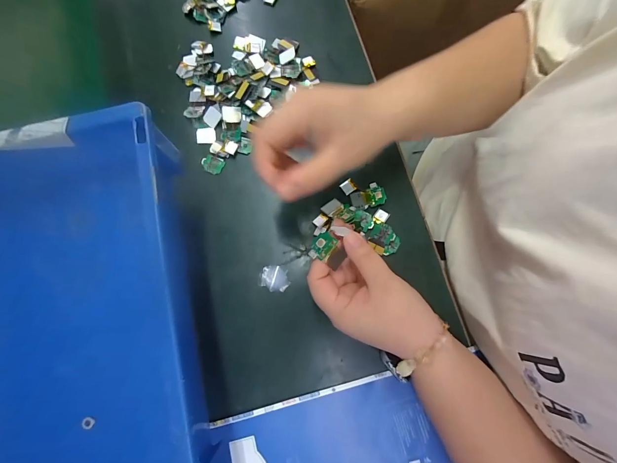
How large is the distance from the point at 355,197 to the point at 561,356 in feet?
0.73

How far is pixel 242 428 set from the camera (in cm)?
29.2

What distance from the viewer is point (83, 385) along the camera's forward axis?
0.25 m

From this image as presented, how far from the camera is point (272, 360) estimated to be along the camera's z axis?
0.32 meters

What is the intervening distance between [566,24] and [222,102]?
1.101 ft

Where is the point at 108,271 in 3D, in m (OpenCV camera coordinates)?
(-0.188, 0.038, 0.282)

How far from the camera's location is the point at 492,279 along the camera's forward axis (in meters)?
0.26

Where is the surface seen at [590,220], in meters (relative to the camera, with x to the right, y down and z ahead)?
(0.175, -0.007, 0.186)

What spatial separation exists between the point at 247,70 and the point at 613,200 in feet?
1.20

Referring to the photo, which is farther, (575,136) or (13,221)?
(13,221)

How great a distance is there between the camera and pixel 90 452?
22.6cm

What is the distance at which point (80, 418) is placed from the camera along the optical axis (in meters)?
0.24

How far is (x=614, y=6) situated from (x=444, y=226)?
227 millimetres

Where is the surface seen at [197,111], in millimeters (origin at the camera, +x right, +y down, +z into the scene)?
(-134, -144, 361)

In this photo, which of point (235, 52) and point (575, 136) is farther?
point (235, 52)

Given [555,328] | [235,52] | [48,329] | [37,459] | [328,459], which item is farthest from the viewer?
[235,52]

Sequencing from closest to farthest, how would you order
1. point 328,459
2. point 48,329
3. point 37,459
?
1. point 37,459
2. point 48,329
3. point 328,459

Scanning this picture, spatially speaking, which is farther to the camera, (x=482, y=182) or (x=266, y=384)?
(x=266, y=384)

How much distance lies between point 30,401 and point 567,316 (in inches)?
15.88

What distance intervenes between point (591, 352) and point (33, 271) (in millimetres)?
428

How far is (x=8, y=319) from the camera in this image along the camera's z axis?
10.48 inches

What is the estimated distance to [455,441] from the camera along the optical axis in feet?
0.84

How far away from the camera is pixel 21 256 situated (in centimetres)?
27.3
